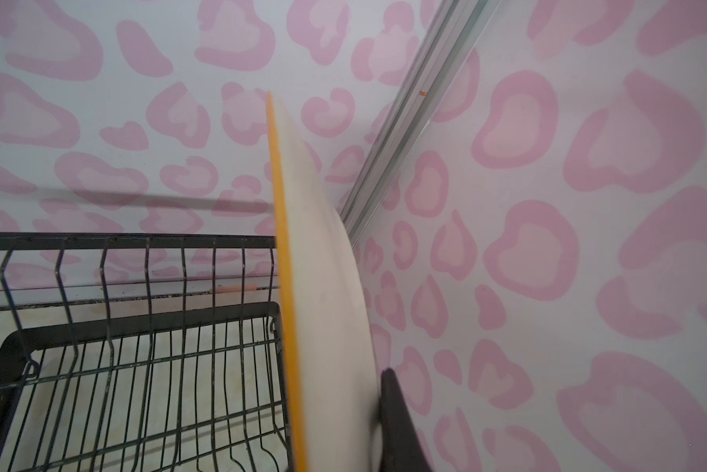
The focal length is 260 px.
I need the offset from my fingertips to the dish rack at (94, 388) along my own left/right, up/down and forward/back axes. I need it in millimeters.

Left 310 millimeters, down 206 millimeters and forward 147 millimeters

